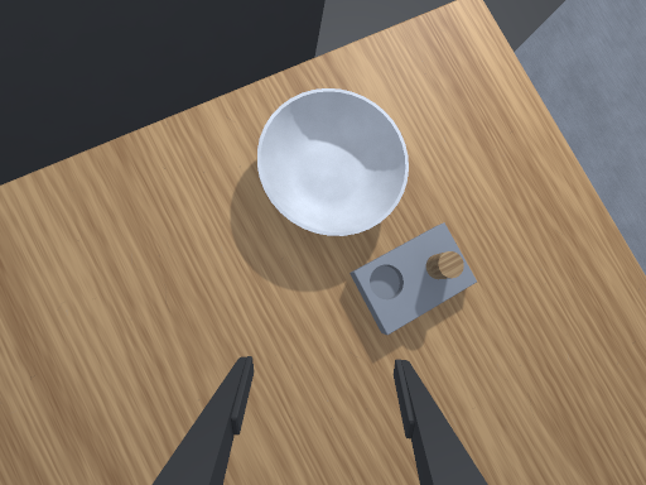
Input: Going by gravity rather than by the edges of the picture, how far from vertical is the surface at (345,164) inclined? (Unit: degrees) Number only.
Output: 90
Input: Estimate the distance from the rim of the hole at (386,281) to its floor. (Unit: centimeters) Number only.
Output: 1.0
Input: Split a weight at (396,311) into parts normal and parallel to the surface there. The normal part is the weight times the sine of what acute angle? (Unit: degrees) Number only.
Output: 90
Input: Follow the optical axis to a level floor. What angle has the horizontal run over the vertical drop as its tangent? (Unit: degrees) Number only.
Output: 11
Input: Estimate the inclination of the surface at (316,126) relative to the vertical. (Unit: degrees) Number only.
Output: 55
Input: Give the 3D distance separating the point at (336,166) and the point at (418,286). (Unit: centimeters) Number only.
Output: 13.2
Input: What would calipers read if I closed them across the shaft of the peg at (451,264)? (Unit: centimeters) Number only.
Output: 2.2
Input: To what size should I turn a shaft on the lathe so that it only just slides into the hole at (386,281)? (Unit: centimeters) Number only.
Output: 3.0
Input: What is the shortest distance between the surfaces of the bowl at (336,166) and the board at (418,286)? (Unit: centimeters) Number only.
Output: 3.0
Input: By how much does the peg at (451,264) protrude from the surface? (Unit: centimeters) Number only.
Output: 2.5
